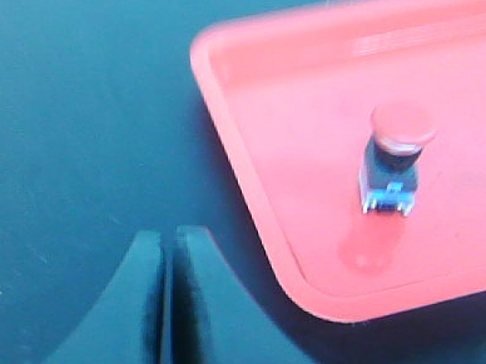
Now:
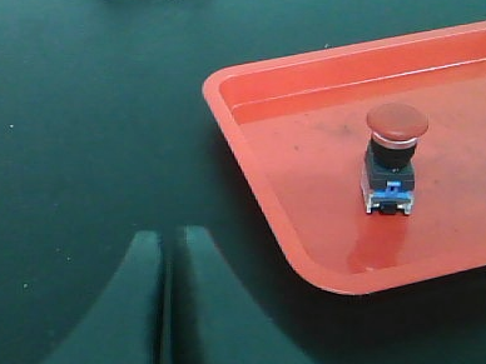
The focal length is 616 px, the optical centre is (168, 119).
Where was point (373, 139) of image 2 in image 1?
[376, 139]
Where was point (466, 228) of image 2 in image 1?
[468, 230]
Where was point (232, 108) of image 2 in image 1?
[222, 80]
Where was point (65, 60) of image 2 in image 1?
[42, 14]
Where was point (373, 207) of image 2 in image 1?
[371, 207]
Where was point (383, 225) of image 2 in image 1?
[380, 227]
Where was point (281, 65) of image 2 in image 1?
[277, 31]
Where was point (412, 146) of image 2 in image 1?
[417, 153]
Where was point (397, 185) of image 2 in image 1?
[398, 188]
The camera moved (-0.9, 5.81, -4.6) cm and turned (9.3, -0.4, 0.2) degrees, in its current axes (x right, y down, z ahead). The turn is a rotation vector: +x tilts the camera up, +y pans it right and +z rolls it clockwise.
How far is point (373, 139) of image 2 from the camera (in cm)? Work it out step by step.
Match in image 1: (376, 139)
Lens distortion: small
Corrected for the turn = (376, 139) rotated by (-9.3, 0.4, -0.2) degrees = (385, 240)
Disparity in y = 240 - 139 = 101 px
Pixels from centre = 240 - 119 = 121 px
Depth = (focal length * move down - pixels from centre * move ahead) / disparity = (616 * 5.81 - 121 * (-4.6)) / 101 = (3578.96 - (-556.6)) / 101 = 4135.56 / 101 = 40.9 cm
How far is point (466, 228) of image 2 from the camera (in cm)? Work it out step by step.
Match in image 1: (468, 230)
Lens distortion: small
Corrected for the turn = (468, 230) rotated by (-9.3, 0.4, -0.2) degrees = (487, 337)
Disparity in y = 337 - 228 = 109 px
Pixels from centre = 337 - 119 = 218 px
Depth = (focal length * move down - pixels from centre * move ahead) / disparity = (616 * 5.81 - 218 * (-4.6)) / 109 = (3578.96 - (-1002.8)) / 109 = 4581.76 / 109 = 42.0 cm
